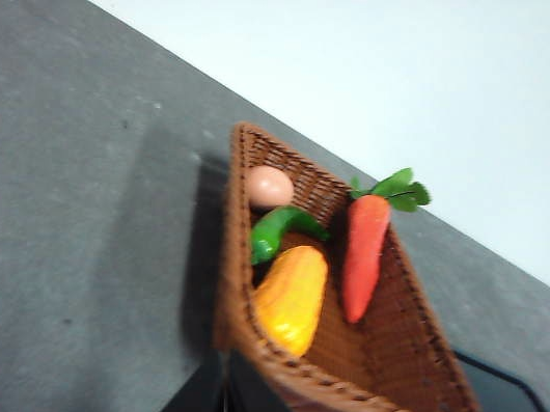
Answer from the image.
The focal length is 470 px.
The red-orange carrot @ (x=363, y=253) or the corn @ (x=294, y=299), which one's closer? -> That would be the corn.
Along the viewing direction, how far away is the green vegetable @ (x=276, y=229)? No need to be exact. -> 38 centimeters or so.
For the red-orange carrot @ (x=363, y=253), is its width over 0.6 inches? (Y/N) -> Y
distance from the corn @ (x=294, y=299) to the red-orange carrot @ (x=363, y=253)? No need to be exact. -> I get 16 centimeters.
